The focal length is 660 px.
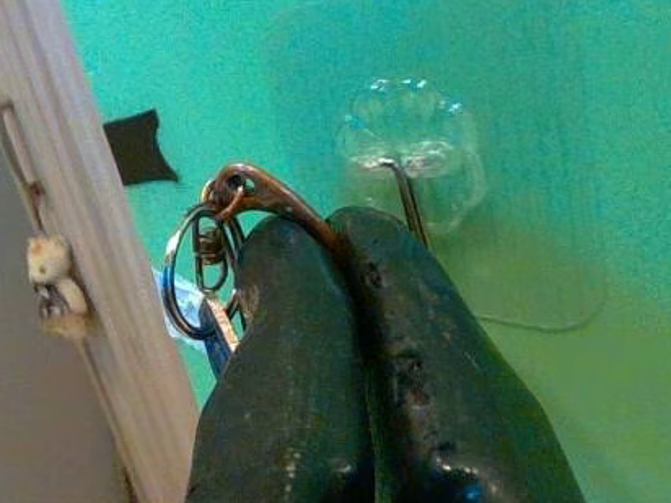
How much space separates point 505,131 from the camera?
0.346ft

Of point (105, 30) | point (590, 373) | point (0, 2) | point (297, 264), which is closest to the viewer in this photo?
point (297, 264)

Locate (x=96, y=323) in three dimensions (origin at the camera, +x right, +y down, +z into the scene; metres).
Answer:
(-0.201, 0.060, 0.545)

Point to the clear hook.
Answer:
(409, 150)

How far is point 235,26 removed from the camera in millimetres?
133

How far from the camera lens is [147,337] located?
1.576 ft

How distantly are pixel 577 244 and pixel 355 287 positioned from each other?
0.041m

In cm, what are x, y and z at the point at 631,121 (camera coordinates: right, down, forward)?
(4.2, -1.9, 9.4)

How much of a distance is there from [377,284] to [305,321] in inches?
0.60

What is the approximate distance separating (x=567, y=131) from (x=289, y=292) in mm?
51

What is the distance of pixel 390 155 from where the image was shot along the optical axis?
0.120m

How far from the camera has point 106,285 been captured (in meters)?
0.499

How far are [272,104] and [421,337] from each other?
3.12 inches

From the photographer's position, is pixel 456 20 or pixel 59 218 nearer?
pixel 456 20

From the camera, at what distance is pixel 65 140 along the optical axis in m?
0.447

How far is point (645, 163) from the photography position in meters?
0.095

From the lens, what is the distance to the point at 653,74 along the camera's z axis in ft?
0.294

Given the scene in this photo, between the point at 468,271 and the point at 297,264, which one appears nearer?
the point at 297,264
